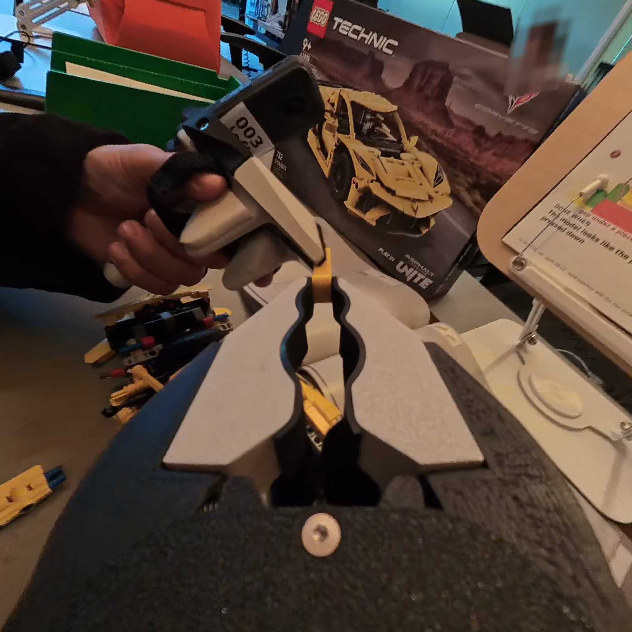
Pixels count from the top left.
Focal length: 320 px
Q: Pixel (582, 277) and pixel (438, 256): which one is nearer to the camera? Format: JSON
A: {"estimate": "pixel (582, 277)"}
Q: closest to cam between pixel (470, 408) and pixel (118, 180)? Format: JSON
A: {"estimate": "pixel (470, 408)"}
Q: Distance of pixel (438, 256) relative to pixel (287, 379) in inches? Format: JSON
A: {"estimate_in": 14.7}
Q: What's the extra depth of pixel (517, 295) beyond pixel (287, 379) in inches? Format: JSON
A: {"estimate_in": 72.0}
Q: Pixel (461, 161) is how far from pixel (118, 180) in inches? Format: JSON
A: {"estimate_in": 13.3}
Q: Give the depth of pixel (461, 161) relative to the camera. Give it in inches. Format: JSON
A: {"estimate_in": 14.0}
